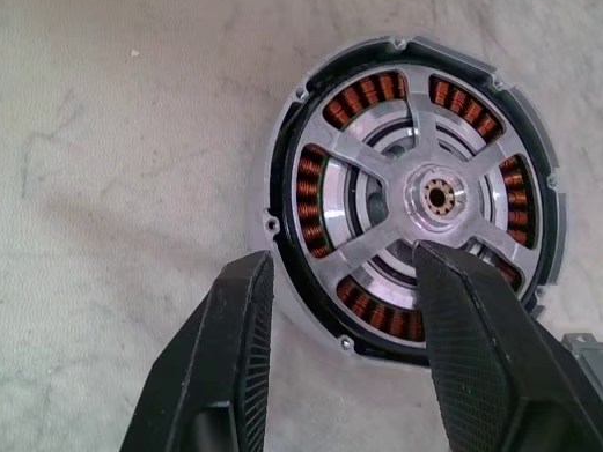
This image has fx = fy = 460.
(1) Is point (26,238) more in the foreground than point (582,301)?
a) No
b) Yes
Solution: b) Yes
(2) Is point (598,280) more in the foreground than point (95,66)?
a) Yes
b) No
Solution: b) No
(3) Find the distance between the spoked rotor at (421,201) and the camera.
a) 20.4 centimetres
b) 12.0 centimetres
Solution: b) 12.0 centimetres
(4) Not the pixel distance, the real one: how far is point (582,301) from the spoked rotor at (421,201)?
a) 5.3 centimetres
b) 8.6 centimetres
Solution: b) 8.6 centimetres
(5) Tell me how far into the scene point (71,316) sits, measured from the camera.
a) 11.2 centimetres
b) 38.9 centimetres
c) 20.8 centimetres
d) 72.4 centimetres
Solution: a) 11.2 centimetres
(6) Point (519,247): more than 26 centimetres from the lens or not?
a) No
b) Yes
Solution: a) No
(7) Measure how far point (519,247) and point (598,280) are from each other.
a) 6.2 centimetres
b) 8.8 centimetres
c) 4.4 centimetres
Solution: a) 6.2 centimetres
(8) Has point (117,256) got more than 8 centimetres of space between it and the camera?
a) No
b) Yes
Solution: b) Yes
